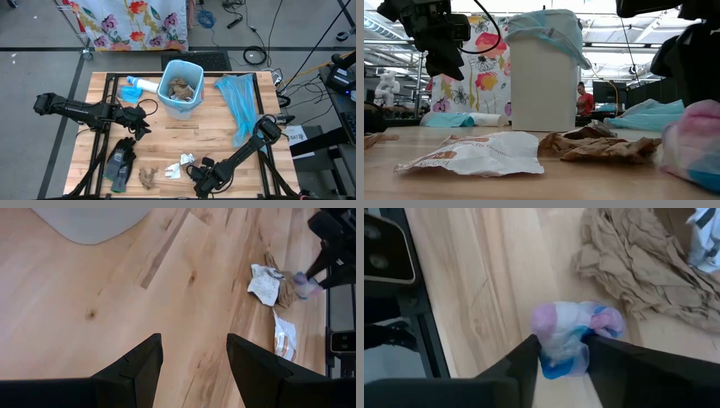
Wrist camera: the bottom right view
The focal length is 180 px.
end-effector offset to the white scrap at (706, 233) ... right by 3 inches; up by 2 inches; back by 0 inches
